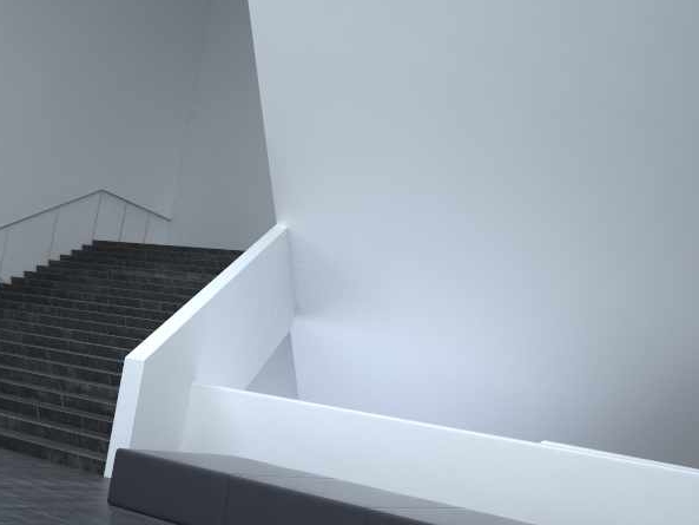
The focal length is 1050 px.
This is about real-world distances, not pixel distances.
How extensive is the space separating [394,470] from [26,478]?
12.4 feet

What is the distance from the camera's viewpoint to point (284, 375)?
22.7m

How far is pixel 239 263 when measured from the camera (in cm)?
1465

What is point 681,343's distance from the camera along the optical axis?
1279 centimetres

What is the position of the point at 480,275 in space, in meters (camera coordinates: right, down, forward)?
(1.77, 0.17, 14.41)

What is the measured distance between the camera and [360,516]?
22.5ft

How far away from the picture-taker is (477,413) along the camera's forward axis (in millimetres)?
16791

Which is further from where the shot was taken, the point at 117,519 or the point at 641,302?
the point at 641,302

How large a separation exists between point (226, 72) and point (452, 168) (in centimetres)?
1317

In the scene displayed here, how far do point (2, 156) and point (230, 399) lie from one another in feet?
29.0

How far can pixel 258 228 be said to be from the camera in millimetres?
23849

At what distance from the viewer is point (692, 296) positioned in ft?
39.9

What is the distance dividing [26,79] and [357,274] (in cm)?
771

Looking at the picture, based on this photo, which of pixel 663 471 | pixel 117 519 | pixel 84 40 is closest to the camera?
pixel 117 519

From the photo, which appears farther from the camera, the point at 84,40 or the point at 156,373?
the point at 84,40

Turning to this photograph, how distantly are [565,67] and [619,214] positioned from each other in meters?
1.91

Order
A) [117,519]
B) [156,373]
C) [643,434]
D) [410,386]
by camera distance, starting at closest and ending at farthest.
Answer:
[117,519], [156,373], [643,434], [410,386]

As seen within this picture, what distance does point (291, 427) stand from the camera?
11.9 meters

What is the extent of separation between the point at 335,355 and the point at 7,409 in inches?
272

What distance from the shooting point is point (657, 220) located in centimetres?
1175

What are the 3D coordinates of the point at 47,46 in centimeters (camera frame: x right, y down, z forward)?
(-583, -417, 1972)

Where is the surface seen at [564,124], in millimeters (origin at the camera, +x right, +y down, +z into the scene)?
(2347, -1519, 11670)

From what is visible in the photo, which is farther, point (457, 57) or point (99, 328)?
point (99, 328)
